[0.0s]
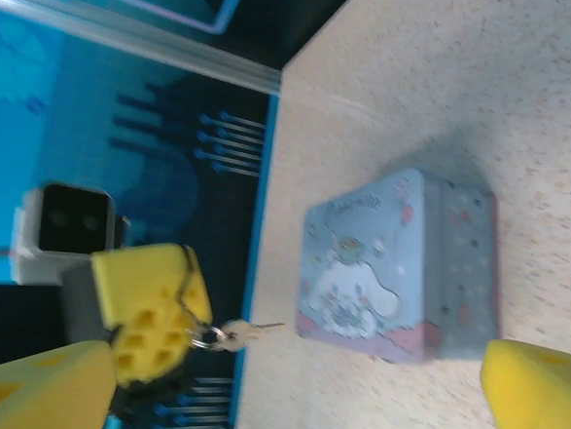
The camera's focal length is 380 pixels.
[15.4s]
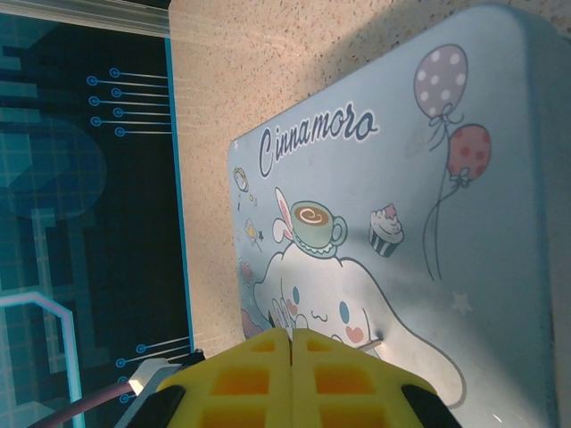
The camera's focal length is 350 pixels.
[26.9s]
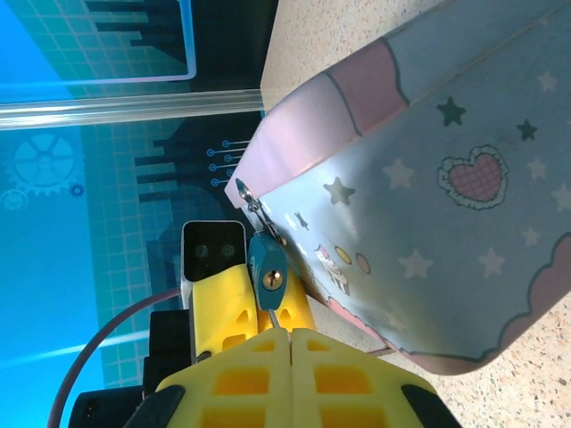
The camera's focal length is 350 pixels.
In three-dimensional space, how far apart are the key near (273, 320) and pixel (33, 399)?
About 30.0 in.
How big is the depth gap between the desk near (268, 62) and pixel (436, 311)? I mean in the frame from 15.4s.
About 9.1 in.
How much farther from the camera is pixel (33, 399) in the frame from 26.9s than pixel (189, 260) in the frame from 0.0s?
19.3 in.
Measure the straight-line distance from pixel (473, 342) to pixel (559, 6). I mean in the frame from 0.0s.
About 9.3 in.
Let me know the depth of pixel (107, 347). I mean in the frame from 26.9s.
About 27.5 in.
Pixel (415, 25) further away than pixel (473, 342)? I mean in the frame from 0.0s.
Yes.
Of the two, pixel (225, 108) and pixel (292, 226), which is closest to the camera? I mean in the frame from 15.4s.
Pixel (292, 226).
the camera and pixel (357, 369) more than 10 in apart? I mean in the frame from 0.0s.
Yes.
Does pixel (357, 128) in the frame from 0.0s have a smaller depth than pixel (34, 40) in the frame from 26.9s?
Yes.
